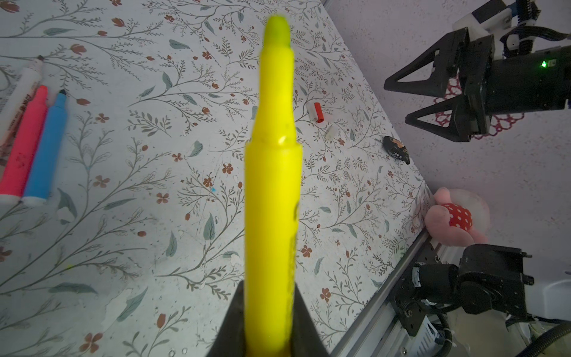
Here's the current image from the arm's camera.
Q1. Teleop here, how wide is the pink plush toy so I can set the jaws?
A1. Roughly 149mm.

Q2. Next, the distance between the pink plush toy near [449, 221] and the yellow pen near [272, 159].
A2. Roughly 572mm.

